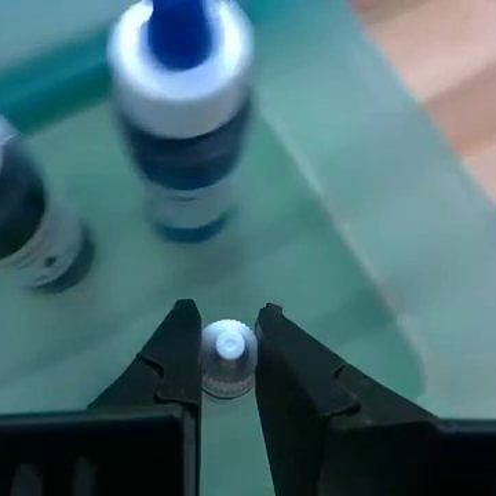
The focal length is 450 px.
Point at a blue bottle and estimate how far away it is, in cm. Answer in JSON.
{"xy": [179, 43], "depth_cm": 8.2}
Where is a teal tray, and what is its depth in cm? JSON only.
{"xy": [369, 241], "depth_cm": 17.8}
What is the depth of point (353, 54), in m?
0.20
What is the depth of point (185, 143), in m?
0.10
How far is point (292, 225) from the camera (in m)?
0.18
